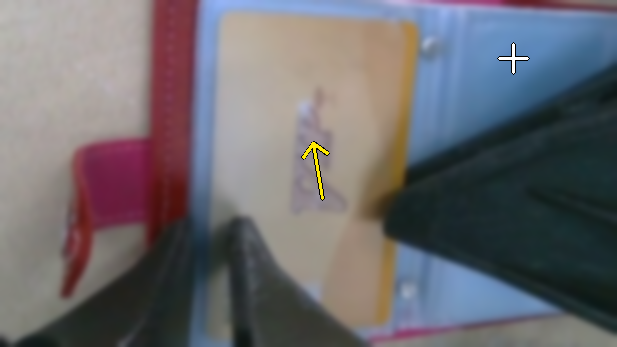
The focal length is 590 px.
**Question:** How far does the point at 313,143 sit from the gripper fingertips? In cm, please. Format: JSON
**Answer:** {"answer_cm": 3.5}

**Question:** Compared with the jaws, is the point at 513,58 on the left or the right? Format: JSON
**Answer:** {"answer": "right"}

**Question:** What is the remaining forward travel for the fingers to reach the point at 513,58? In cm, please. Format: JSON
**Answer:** {"answer_cm": 5.0}

